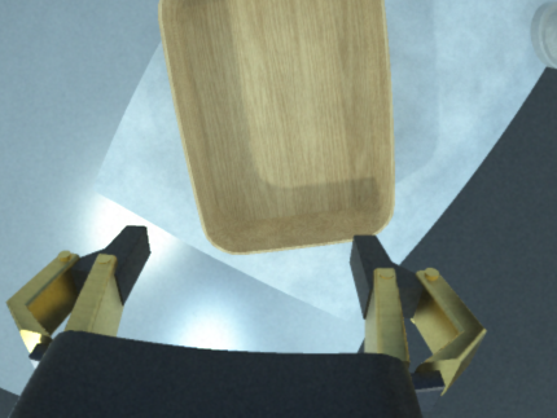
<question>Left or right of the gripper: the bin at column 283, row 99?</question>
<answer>right</answer>
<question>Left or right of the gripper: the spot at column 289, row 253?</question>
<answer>right</answer>
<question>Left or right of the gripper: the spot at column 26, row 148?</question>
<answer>left</answer>
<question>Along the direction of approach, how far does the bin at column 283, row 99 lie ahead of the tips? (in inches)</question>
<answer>11.4 in</answer>
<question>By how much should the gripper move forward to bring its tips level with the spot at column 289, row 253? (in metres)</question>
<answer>0.291 m</answer>
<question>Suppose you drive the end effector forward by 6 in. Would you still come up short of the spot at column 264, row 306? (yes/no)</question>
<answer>yes</answer>
